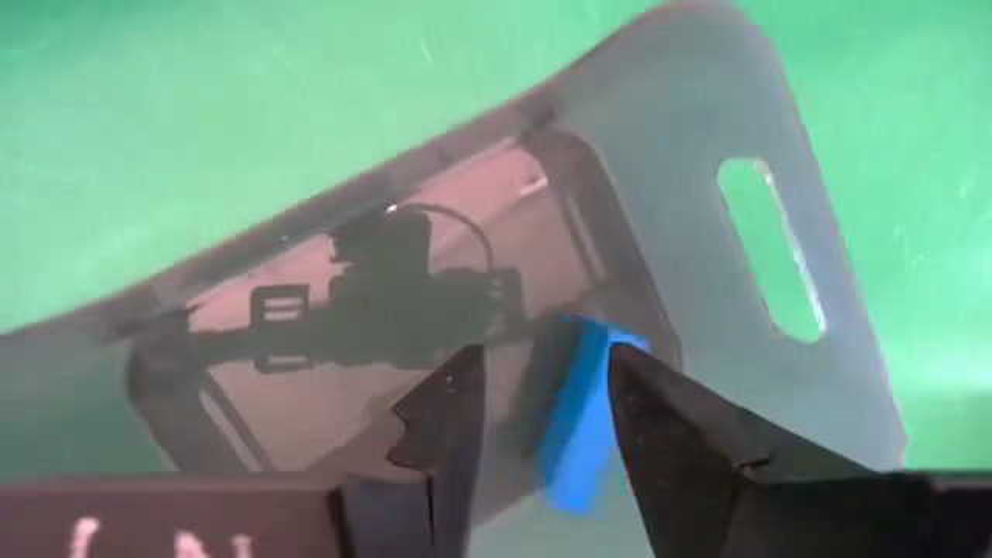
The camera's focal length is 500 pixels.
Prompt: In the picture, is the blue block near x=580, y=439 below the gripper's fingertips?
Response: Yes

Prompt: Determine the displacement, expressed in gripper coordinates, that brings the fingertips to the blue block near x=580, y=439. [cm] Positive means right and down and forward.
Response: [+1.7, +5.3, +4.6]

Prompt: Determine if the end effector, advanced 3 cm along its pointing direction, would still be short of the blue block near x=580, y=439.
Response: Yes

